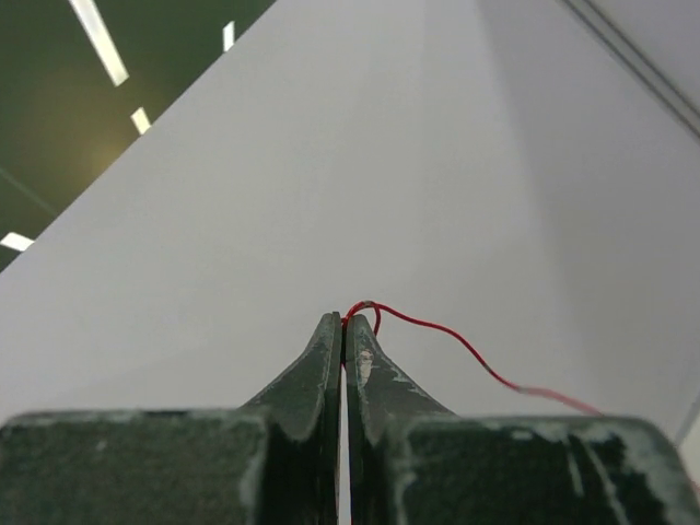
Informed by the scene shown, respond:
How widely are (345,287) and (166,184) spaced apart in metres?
0.28

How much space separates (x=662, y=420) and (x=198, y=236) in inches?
31.21

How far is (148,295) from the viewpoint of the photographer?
61.1cm

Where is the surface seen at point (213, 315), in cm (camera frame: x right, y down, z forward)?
(-18.1, 7.1, 62.8)

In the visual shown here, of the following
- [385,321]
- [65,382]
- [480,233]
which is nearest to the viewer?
[65,382]

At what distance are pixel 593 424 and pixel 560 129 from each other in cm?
85.4

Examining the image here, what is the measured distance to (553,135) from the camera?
779mm

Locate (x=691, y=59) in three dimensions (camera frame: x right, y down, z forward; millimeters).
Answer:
(562, -334, 767)

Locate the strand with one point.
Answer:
(446, 328)

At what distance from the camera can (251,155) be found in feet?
2.17

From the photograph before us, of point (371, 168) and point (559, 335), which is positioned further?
point (559, 335)

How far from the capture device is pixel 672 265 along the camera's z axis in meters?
0.81

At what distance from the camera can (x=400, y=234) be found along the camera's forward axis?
27.63 inches

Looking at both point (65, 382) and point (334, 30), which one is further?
point (334, 30)

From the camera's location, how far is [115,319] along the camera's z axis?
59.7 cm

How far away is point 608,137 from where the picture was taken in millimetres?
805

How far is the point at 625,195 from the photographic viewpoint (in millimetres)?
803

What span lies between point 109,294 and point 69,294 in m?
0.05
